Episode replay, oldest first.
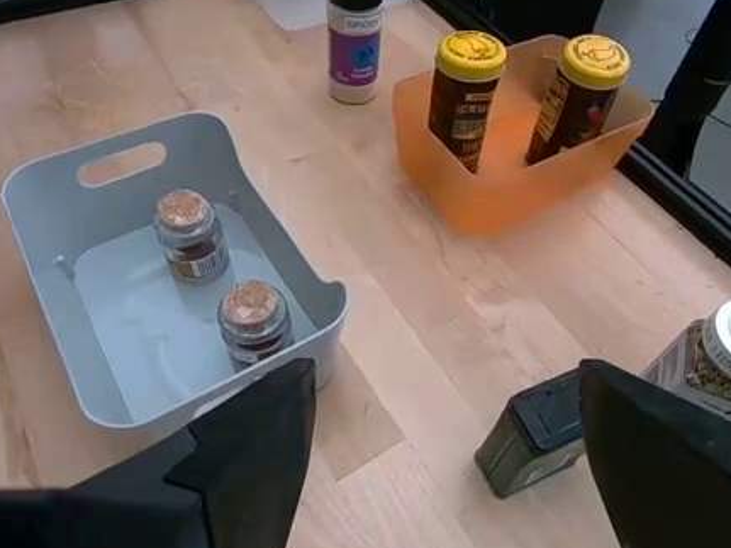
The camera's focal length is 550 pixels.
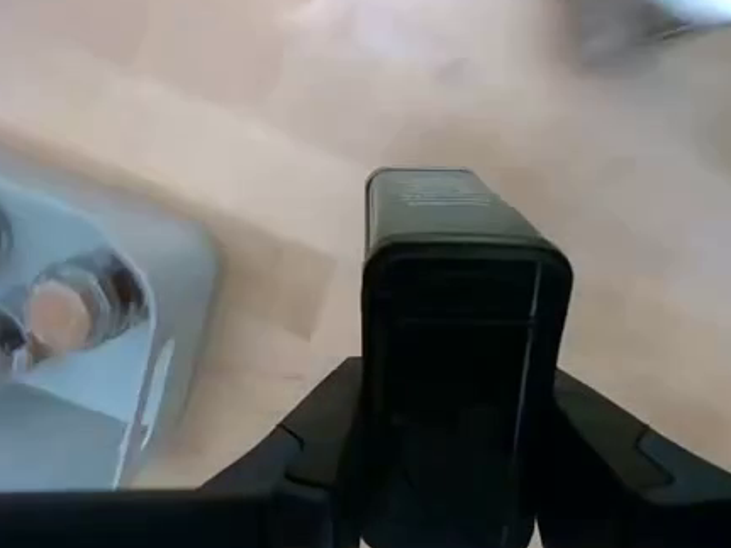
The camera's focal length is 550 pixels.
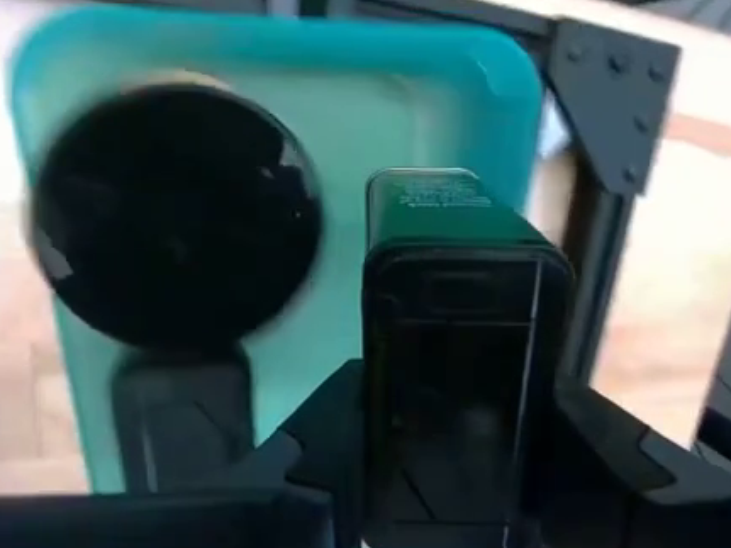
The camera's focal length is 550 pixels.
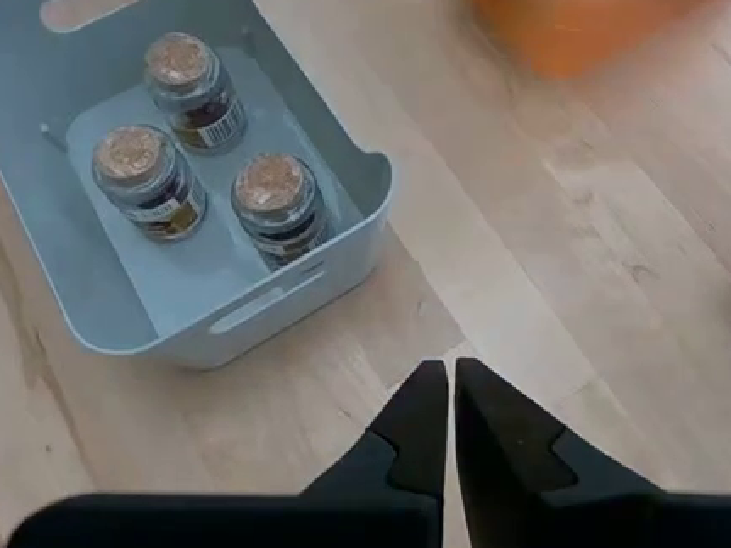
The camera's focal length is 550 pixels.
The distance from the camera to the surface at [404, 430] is 73 mm.
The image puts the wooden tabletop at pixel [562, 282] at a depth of 284 mm.
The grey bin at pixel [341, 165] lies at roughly 287 mm from the camera.
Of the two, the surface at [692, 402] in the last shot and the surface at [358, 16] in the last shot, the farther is the surface at [358, 16] in the last shot.
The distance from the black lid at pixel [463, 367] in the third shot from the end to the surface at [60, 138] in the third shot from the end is 264 mm.
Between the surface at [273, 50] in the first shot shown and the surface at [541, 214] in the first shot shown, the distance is 318 mm.
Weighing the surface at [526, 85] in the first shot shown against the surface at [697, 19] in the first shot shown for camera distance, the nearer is the surface at [526, 85] in the first shot shown.
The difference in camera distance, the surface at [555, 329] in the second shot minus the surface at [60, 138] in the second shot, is -193 mm.
